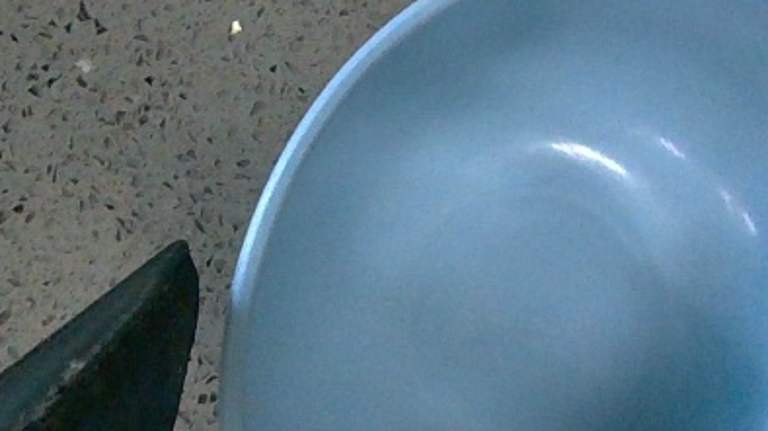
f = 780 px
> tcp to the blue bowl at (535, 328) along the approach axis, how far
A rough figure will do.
3 centimeters from the fingertips.
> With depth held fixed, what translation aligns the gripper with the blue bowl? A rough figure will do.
Go 1 centimeter right and 4 centimeters down.
